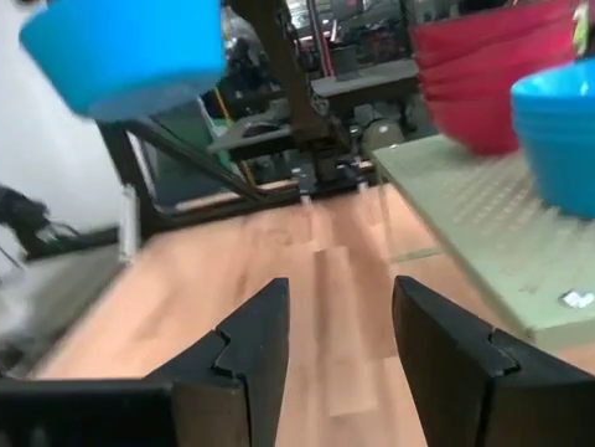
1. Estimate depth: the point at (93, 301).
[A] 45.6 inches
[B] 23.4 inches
B
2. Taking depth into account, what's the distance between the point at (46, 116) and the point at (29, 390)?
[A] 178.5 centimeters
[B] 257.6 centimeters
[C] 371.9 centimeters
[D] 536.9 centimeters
C
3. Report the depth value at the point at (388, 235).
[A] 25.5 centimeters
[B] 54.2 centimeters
B
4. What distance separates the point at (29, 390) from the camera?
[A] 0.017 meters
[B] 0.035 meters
B
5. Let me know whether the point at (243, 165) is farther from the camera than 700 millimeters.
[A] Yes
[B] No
A
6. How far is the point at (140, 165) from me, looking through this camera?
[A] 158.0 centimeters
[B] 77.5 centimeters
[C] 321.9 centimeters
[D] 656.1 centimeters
B
